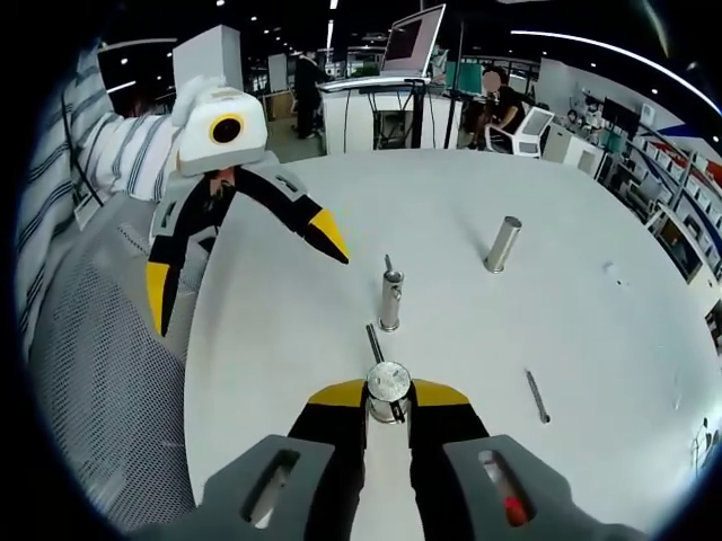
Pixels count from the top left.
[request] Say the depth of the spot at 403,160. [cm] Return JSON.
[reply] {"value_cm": 45.1}
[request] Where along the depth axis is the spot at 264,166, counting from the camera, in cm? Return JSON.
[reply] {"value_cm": 18.3}
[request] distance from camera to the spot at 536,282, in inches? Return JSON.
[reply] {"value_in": 9.3}
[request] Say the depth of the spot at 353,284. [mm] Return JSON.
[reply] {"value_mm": 234}
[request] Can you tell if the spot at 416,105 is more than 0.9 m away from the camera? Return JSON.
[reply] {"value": false}
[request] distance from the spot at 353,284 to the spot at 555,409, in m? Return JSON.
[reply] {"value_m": 0.229}
